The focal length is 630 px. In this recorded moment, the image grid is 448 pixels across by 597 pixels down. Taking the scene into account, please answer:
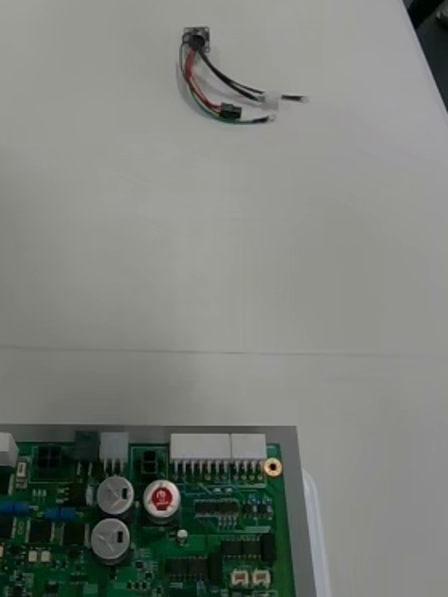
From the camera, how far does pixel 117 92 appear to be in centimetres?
72.8

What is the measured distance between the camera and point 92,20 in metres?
0.809

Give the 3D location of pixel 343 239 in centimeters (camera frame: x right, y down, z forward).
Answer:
(11.7, -6.0, 62.8)

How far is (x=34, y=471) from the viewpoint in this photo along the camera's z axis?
321 millimetres

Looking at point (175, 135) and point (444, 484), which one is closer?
point (444, 484)

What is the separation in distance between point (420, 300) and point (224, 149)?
26.0 centimetres

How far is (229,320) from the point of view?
56.1cm

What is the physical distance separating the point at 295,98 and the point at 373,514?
48.1 cm

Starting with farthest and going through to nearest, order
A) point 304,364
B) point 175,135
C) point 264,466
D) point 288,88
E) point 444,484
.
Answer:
point 288,88
point 175,135
point 304,364
point 444,484
point 264,466

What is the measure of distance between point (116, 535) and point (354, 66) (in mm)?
682

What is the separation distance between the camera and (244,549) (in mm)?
312

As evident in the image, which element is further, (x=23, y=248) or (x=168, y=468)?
(x=23, y=248)

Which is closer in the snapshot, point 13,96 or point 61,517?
point 61,517

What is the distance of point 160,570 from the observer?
30.4cm

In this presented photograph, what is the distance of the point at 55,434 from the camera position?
330 mm

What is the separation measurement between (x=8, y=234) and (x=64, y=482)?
13.36 inches

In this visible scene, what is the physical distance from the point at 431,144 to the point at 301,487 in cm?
51.6

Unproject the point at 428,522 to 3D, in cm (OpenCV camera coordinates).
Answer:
(14.8, 16.3, 48.1)

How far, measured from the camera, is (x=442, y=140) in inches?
28.76

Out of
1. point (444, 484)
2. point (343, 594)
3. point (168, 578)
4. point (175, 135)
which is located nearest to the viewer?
point (168, 578)

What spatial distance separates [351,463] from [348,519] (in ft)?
0.139

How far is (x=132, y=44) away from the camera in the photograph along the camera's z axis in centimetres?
78.5

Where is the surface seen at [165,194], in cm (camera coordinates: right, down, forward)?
(-6.0, -10.8, 64.0)
